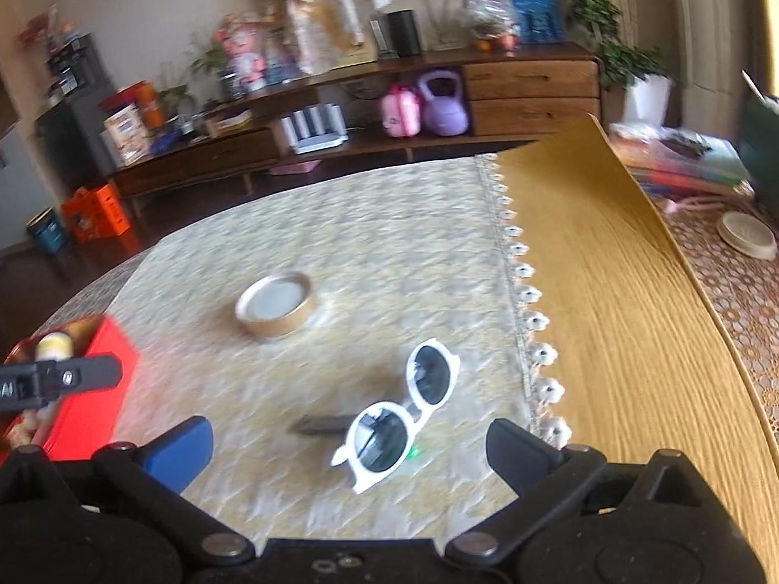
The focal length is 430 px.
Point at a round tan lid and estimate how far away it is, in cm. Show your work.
Pixel: (275, 304)
Opposite edges: (235, 319), (312, 292)
Size in pixels = sqrt((312 - 235)^2 + (319 - 292)^2) = 82 px
Real size: about 7.7 cm
Depth = focal length * real size / size in pixels = 430 * 7.7 / 82 = 40.4 cm
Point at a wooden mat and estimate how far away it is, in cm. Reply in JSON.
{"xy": [618, 332], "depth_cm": 29.1}
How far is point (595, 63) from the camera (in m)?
1.13
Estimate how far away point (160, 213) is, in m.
2.24
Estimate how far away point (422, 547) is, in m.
0.06
